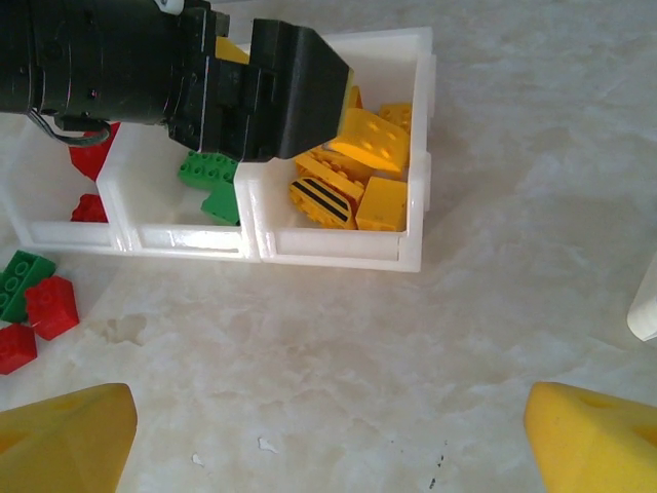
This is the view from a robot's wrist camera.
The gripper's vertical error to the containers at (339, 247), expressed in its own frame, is 0.05 meters down.
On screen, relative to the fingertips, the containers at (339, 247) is higher.
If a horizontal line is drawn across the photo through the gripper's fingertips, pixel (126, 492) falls below it.
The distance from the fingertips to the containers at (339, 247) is 0.20 meters.
